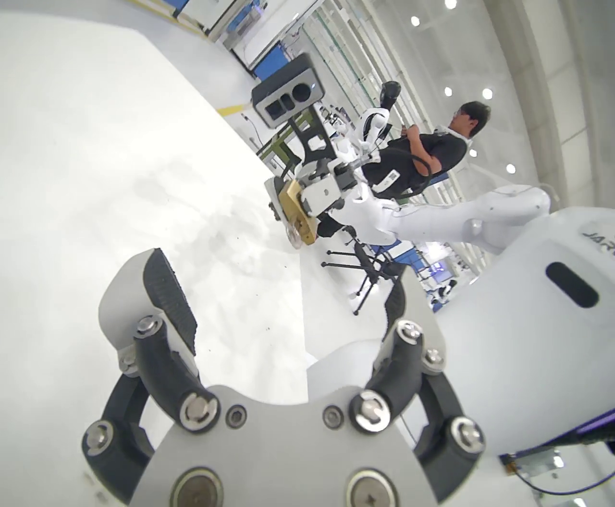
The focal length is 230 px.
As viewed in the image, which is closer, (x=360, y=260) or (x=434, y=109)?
(x=360, y=260)

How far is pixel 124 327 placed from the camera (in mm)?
75

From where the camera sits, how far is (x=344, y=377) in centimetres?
39.6

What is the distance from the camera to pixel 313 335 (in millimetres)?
1676

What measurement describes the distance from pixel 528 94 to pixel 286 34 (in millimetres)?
4338

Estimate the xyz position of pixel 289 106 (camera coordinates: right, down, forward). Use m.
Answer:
(-0.002, -0.148, 0.223)

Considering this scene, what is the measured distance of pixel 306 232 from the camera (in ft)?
0.566

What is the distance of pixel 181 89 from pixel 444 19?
5166 mm

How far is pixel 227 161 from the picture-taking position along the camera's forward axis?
0.507 meters

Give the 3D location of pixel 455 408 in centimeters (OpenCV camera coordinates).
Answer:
(5.0, 4.6, 6.6)

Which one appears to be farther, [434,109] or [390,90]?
[434,109]

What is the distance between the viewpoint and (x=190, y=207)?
1.079 ft

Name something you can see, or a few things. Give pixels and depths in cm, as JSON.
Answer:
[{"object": "padlock", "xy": [297, 211], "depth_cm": 16.5}]

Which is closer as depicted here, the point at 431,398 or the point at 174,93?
the point at 431,398

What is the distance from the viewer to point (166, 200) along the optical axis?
0.975 feet

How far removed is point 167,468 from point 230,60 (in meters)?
5.897

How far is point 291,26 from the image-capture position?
162.86 inches

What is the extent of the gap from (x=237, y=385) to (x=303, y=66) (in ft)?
1.029
